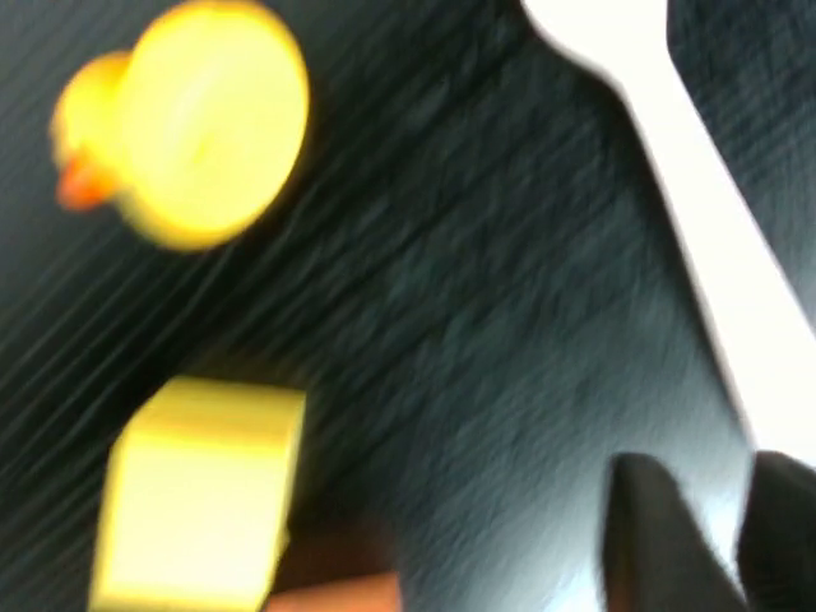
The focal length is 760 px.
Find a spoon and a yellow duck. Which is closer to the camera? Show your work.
Spoon: pixel (714, 255), depth ~ 18.9 cm
Yellow duck: pixel (193, 121), depth ~ 16.0 cm
Comparison: 16.0 < 18.9
Closer to the camera: yellow duck
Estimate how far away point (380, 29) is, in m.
0.18
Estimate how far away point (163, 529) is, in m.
0.17
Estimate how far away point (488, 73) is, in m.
0.18
